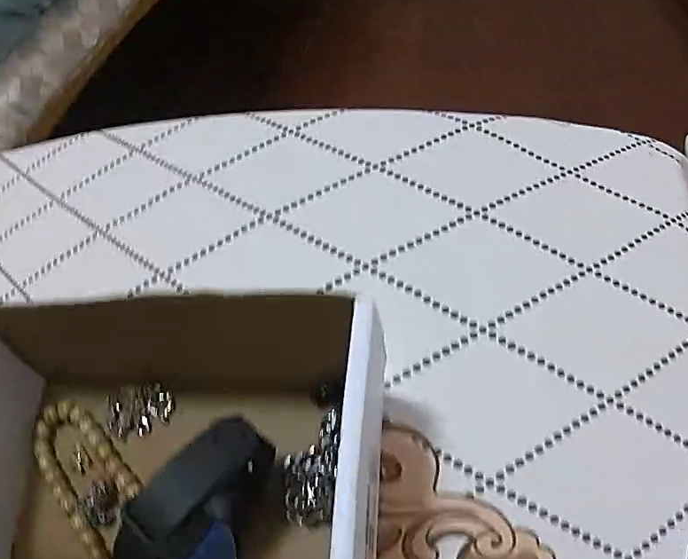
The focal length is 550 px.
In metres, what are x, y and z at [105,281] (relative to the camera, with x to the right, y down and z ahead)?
(-0.131, -0.003, 0.279)

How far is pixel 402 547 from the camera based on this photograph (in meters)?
0.18

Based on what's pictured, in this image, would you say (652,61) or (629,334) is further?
(652,61)

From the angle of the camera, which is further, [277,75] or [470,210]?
[277,75]

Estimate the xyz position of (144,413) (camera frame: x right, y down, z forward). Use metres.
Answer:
(-0.091, 0.055, 0.227)

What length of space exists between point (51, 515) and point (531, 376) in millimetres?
224

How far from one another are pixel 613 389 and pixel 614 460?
32 mm

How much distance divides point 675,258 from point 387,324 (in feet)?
0.49

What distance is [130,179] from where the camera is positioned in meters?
0.32

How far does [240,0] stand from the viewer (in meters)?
1.41

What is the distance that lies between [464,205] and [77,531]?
0.24 metres

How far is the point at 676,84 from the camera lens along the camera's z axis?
40.37 inches

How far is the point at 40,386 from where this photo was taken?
23.9 cm

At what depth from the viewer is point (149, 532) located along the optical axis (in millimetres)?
151

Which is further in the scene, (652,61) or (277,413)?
(652,61)

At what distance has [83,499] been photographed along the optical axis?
0.21 metres

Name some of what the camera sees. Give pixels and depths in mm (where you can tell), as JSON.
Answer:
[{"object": "table", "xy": [465, 258], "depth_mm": 253}, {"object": "silver chain", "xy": [310, 482]}]

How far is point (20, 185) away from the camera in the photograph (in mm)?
348
